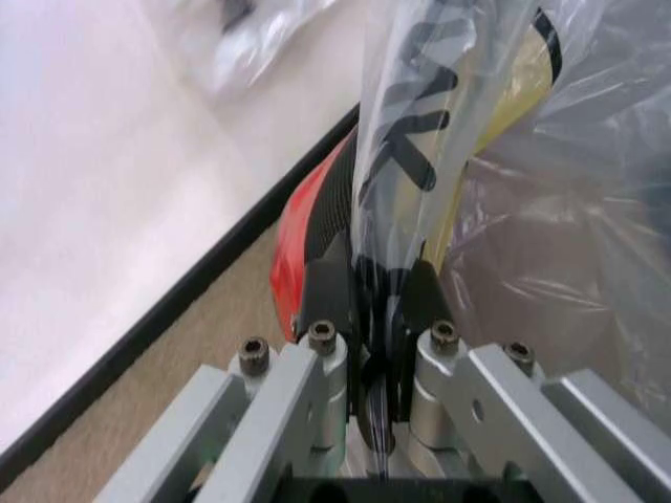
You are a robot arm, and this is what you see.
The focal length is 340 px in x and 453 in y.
Input: What's the depth to the surface at [98, 343]? In cm, please.
Output: About 51.0 cm from the camera.
Input: Is the surface at [72, 373] out past 22 cm from the camera? Return a boolean.
Output: true
Input: How far from the camera would you say the surface at [85, 321] is? In cm, please.
Output: The depth is 47.9 cm.
Input: The surface at [95, 401] is how far from the camera? In cm, please.
Output: The camera is 55.5 cm from the surface at [95, 401].
